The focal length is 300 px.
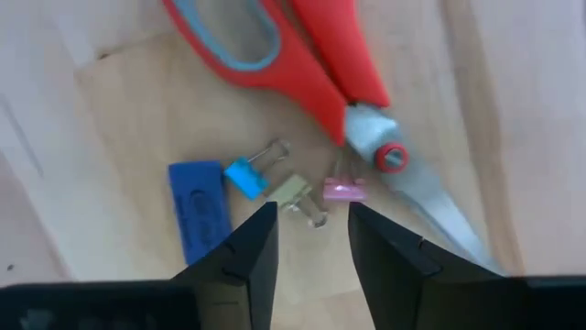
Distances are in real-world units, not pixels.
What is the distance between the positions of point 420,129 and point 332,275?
67 millimetres

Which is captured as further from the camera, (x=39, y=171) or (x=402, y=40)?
(x=39, y=171)

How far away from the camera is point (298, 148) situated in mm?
112

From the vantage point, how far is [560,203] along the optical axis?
0.109 metres

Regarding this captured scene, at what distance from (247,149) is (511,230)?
0.104 metres

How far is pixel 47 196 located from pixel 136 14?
0.085m

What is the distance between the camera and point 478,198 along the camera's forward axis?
0.365 feet

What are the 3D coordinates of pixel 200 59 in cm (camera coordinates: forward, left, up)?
(10.8, 3.3, 3.8)

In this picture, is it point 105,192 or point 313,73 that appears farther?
point 105,192

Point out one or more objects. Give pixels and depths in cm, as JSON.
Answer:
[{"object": "red scissors", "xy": [311, 63], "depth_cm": 9.7}, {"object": "counter", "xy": [513, 109], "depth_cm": 10.3}, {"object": "small clips", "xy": [295, 191], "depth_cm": 11.4}]

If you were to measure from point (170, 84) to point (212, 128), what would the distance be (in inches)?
0.87

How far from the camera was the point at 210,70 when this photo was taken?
0.108 m

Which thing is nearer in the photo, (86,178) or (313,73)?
(313,73)

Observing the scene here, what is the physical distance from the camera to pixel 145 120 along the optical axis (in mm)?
114

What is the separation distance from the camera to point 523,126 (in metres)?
0.104

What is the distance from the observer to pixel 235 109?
0.111m

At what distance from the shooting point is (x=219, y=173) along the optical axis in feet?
0.362

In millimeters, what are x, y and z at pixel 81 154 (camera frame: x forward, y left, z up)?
(120, 85, 4)
